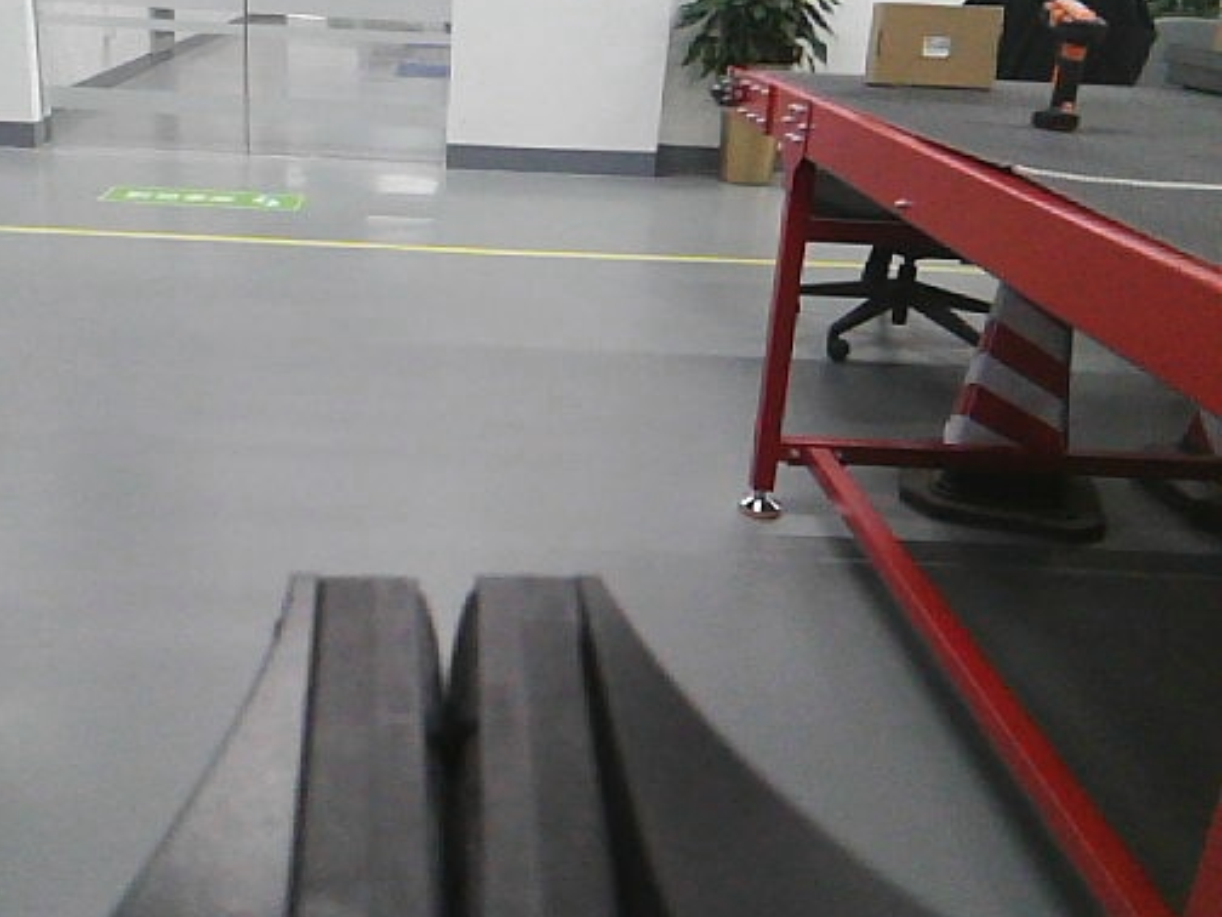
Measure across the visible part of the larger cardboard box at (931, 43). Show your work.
Actual span: about 23.8 cm
Endpoints: (870, 41), (996, 47)
Apparent span = sqrt((996 - 870)^2 + (47 - 41)^2) = 126 px
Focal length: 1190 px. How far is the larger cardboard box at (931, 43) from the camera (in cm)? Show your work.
Distance = focal length * actual span / apparent span = 1190 * 23.8 / 126 = 224.8 cm
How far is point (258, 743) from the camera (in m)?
0.09
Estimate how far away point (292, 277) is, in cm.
362.4
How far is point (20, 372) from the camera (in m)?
2.77
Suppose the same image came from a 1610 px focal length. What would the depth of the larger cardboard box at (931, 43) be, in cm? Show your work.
Distance = focal length * actual span / apparent span = 1610 * 23.8 / 126 = 304.1 cm
